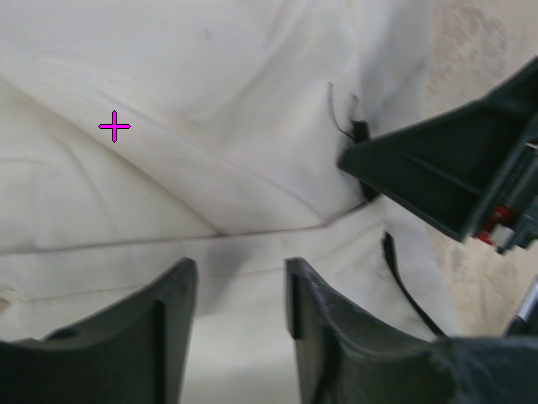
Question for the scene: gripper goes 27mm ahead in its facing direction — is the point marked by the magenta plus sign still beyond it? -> yes
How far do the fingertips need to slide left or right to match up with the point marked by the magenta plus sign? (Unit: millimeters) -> left 53mm
